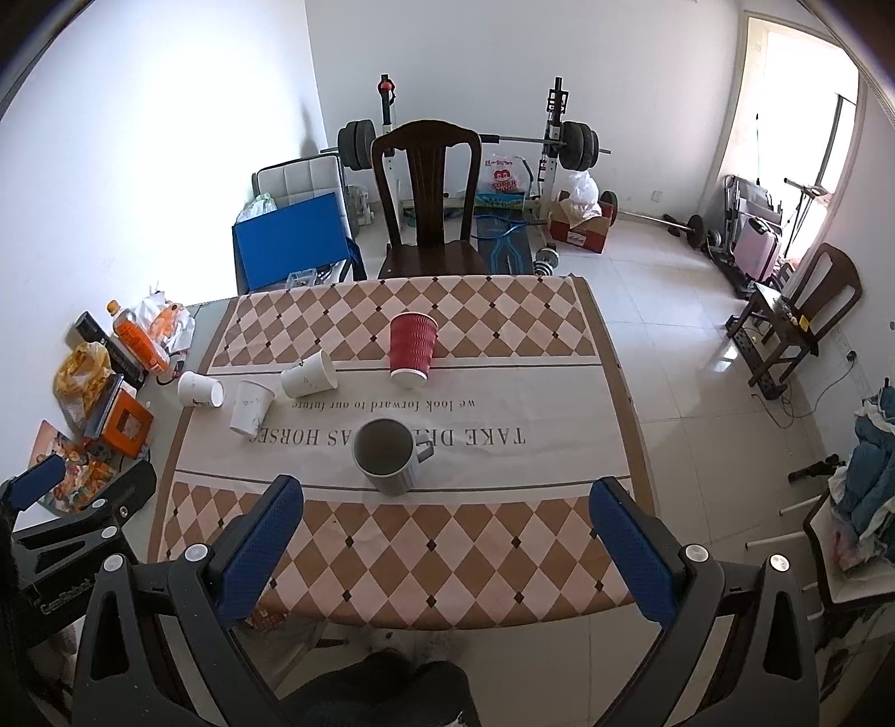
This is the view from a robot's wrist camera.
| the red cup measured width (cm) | 7.6 |
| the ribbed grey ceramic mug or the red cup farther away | red cup |
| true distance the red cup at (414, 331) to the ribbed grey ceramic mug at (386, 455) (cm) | 22.3 |
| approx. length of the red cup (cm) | 13.4 |
